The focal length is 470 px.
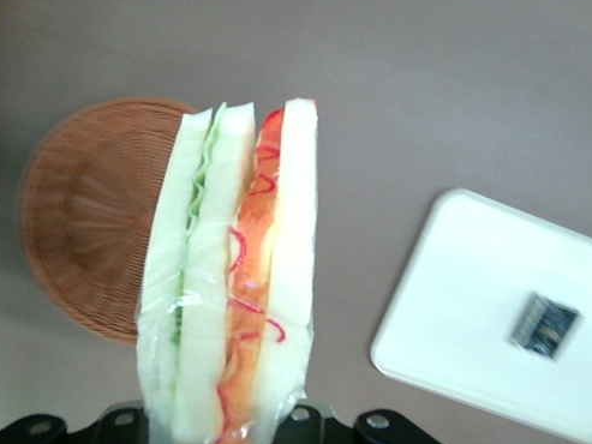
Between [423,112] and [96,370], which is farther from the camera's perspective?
[96,370]

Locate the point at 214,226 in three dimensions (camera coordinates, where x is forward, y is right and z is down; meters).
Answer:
(0.136, -0.024, 0.001)

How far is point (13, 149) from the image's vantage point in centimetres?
56.1

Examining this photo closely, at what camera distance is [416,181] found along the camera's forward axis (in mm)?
587

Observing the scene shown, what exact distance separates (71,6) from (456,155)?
1.614 ft

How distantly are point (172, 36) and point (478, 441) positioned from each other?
0.680m

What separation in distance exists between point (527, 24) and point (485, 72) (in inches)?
2.79

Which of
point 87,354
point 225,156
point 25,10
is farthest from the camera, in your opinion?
point 87,354

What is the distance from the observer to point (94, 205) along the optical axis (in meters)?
0.570

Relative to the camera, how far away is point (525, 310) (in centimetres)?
62.7

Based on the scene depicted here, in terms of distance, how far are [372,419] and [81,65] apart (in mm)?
561

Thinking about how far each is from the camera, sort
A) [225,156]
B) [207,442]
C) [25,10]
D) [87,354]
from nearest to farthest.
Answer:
[207,442] → [225,156] → [25,10] → [87,354]

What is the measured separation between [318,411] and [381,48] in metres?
0.512

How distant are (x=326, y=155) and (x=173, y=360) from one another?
0.480 m

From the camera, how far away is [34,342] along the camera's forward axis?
61.5 centimetres

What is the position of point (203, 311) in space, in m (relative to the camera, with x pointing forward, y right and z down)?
(0.121, -0.024, 0.023)

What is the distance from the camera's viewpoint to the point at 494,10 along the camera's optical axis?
0.549 metres

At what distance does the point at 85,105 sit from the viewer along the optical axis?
0.553 m

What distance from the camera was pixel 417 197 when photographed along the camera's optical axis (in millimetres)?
591

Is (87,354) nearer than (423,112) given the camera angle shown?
No

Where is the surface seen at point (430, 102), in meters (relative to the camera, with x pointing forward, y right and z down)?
(0.567, 0.162, -0.145)

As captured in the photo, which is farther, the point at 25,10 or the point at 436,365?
the point at 436,365

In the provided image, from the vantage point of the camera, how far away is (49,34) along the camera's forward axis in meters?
0.535
